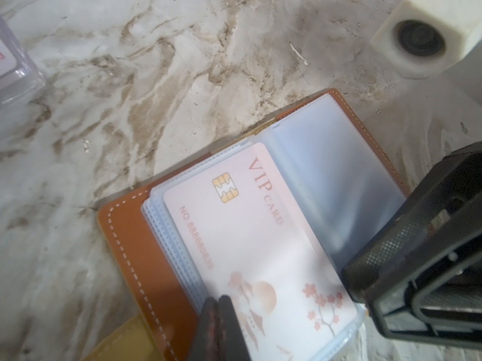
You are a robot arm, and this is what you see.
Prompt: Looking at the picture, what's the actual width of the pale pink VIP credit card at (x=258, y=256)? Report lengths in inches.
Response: Something like 2.1 inches.

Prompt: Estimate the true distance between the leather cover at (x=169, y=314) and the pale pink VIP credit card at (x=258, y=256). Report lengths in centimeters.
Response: My estimate is 4.2 centimeters.

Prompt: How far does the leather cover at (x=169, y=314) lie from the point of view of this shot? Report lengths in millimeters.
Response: 94 millimeters, roughly.

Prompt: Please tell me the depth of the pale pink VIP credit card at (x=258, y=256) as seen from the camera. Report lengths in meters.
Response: Around 0.105 meters.

